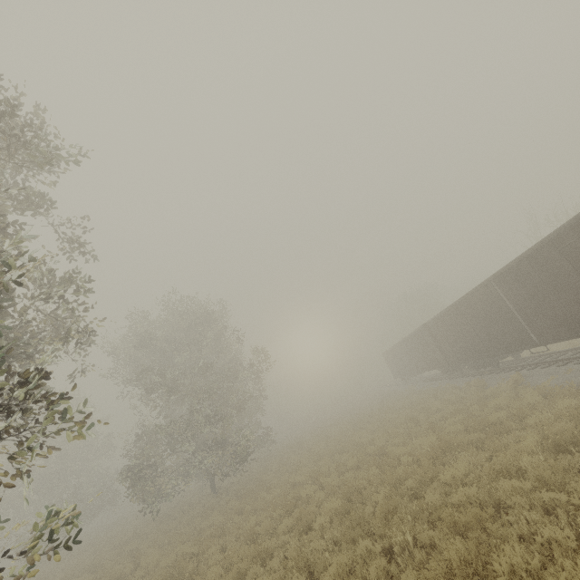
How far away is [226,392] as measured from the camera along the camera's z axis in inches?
902

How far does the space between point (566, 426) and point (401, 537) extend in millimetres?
4962

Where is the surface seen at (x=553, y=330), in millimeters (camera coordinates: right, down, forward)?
(10908, 1671, 12016)

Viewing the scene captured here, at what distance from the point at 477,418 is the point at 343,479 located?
6.32 metres

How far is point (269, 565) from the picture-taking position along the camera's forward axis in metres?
7.77

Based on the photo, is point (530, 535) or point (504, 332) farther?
point (504, 332)

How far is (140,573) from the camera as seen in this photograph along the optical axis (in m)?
11.6

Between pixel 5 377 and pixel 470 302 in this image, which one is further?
pixel 470 302

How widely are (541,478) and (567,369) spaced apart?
9.35 meters

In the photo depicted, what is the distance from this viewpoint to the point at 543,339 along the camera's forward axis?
41.7 feet

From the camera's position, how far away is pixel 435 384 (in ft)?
87.9

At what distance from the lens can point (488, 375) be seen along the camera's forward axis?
18719mm

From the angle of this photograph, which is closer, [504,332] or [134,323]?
[504,332]

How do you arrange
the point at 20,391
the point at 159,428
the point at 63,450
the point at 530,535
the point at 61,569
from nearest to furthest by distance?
the point at 20,391 → the point at 530,535 → the point at 159,428 → the point at 61,569 → the point at 63,450

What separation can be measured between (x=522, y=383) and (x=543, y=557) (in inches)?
485

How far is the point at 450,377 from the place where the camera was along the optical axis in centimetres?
2553

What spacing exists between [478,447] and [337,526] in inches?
212

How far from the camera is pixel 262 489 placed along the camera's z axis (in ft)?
51.7

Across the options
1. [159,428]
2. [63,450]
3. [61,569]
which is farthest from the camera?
[63,450]

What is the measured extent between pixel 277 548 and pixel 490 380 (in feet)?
51.5

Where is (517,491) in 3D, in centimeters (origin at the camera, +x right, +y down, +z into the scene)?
(474, 421, 605)
